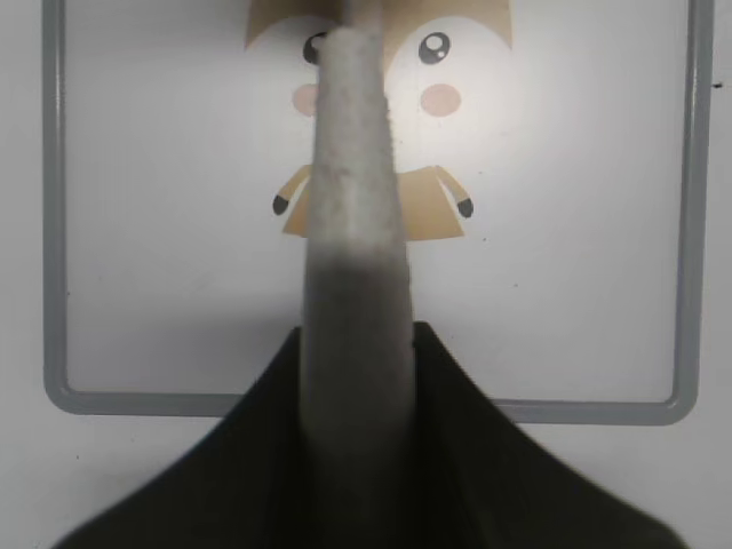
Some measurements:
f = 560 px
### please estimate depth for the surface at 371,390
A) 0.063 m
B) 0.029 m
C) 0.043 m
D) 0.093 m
D

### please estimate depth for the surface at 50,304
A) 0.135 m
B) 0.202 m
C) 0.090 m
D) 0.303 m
B

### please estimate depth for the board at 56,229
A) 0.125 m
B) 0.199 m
B

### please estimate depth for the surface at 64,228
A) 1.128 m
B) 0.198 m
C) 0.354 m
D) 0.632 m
B

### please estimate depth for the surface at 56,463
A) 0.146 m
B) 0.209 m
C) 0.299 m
B

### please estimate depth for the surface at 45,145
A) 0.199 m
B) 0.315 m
A

